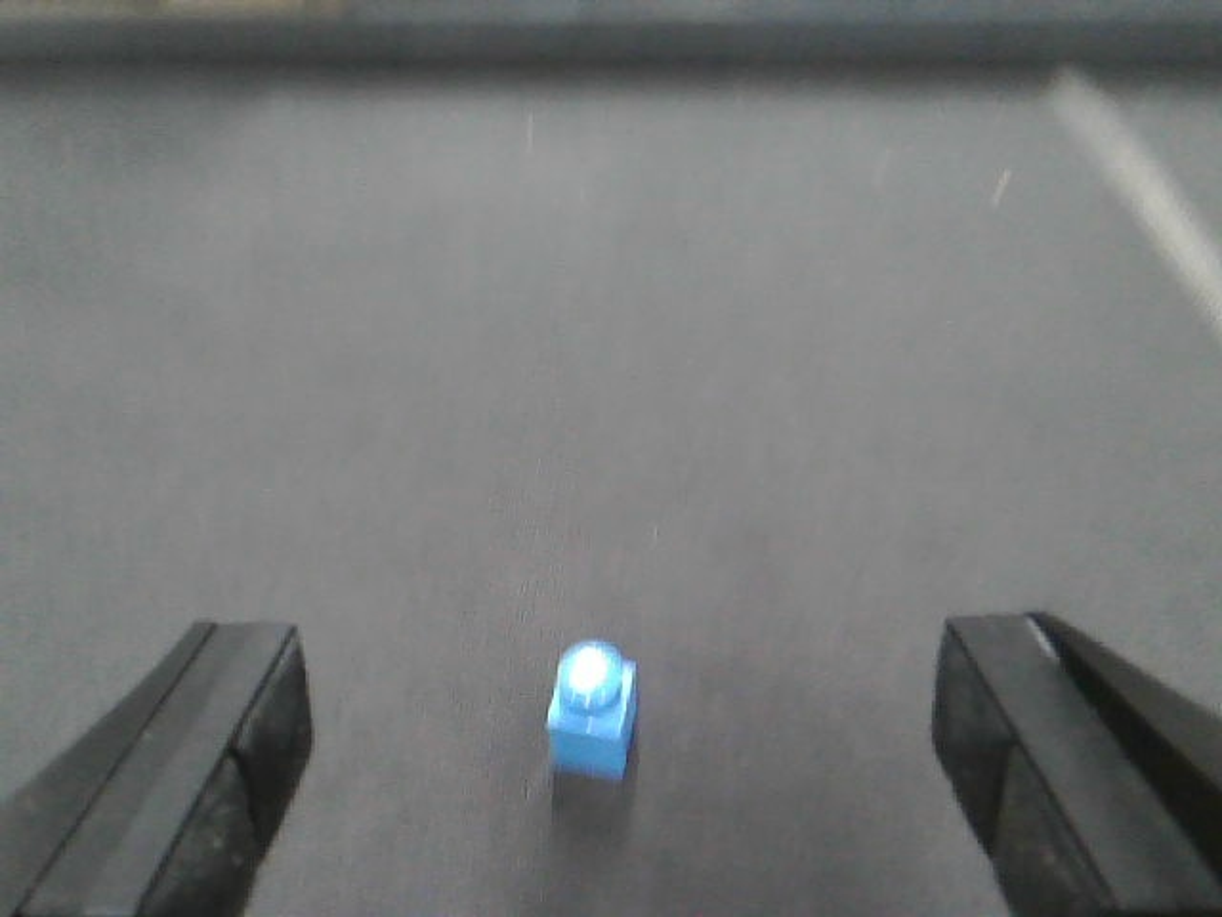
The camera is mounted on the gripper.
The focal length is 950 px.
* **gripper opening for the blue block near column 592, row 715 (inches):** 1.4
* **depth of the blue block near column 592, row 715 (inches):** 15.3
